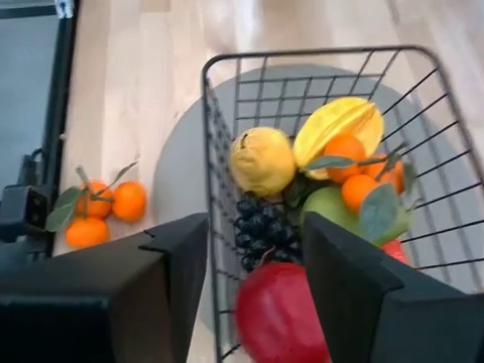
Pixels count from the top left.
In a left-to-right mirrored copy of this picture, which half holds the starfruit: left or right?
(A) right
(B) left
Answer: B
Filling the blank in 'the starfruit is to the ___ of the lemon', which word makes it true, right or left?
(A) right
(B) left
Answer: A
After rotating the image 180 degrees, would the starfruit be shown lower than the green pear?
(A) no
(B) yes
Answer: B
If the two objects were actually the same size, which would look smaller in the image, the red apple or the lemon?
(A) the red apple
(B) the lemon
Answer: B
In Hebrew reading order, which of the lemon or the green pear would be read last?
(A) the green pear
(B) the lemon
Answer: B
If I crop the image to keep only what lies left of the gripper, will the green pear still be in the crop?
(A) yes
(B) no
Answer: B
